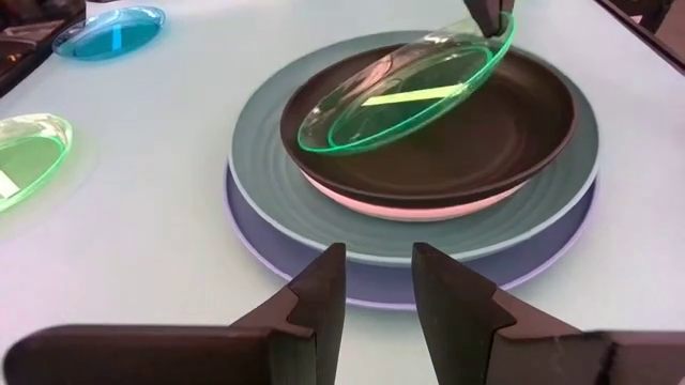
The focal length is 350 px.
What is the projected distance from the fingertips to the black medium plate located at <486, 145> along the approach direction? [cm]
about 13.6 centimeters
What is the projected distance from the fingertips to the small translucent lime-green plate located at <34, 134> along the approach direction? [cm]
about 26.1 centimeters
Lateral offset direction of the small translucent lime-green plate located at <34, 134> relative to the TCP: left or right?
left
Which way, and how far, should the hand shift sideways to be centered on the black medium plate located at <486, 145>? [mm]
right by 85 millimeters
